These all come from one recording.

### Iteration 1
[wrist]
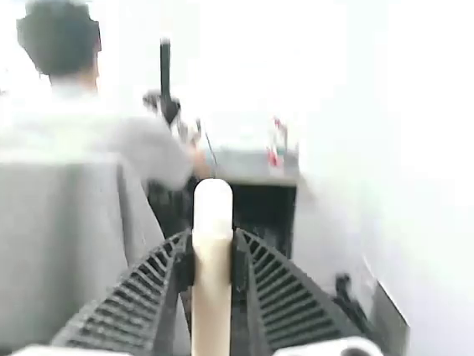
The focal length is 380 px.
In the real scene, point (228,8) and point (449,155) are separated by 1286 millimetres, point to point.
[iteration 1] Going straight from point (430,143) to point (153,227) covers 736 millimetres.

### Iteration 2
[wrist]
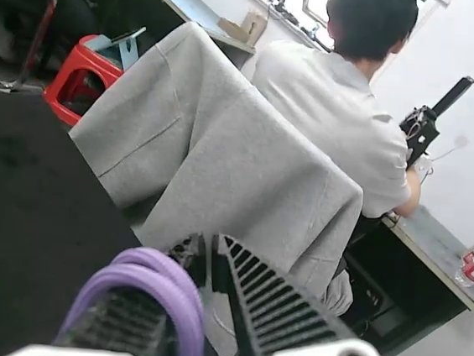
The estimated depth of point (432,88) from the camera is 1708 millimetres.
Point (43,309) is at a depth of 371 millimetres.
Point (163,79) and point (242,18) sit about 1922 millimetres from each other.

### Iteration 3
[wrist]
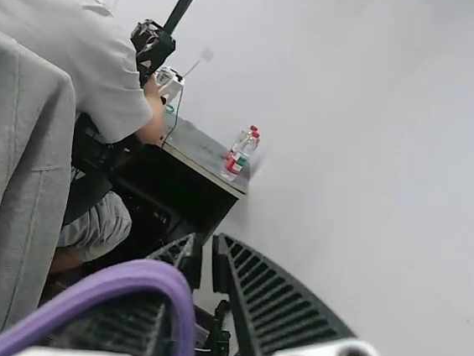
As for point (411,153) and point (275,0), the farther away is point (275,0).
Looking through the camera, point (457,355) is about 576 millimetres away.
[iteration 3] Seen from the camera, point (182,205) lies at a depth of 1706 millimetres.
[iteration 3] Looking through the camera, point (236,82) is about 1720 millimetres away.
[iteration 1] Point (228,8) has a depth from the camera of 1796 millimetres.
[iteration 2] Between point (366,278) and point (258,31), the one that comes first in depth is point (366,278).
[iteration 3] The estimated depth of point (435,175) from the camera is 844 millimetres.
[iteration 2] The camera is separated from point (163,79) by 726 millimetres.
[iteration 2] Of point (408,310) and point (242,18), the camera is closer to point (408,310).
